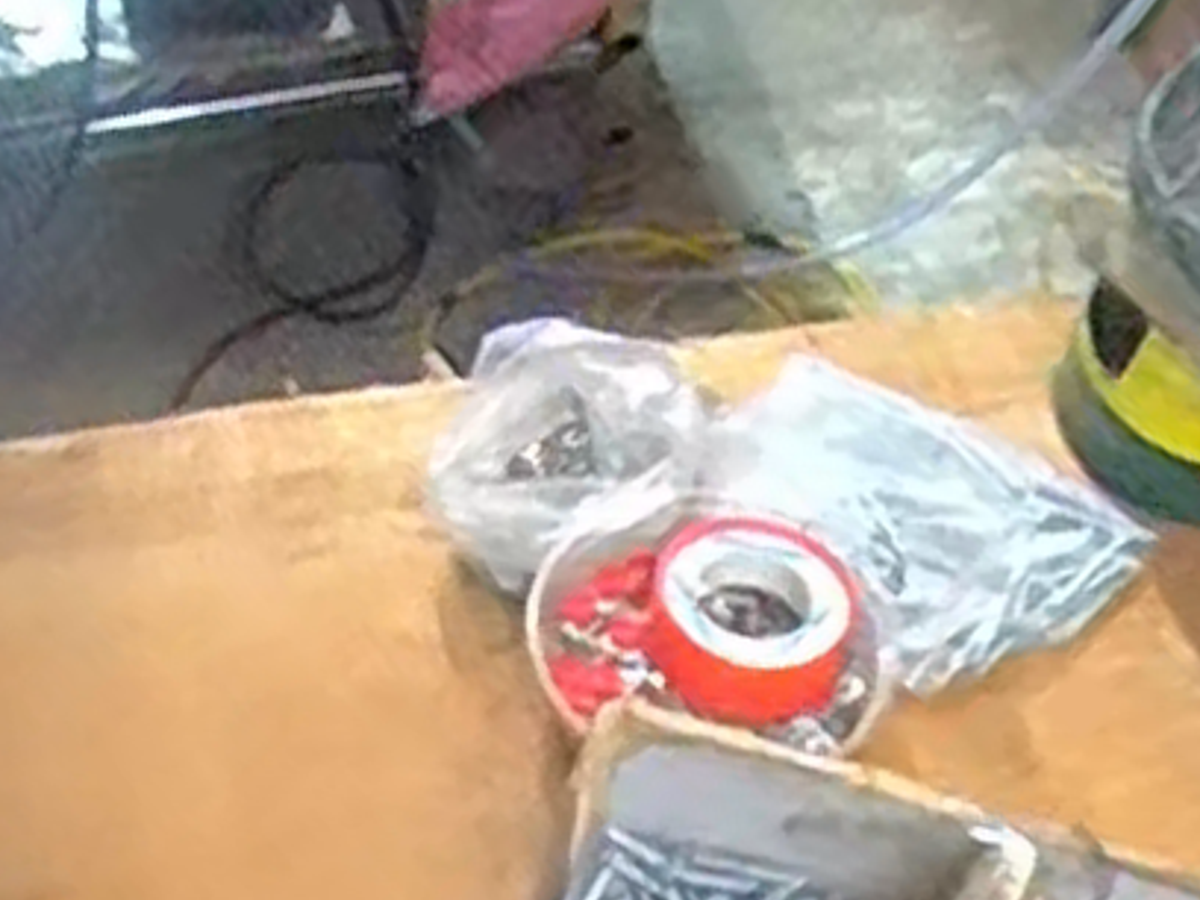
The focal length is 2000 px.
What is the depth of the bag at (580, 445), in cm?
70.2
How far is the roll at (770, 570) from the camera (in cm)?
65.5
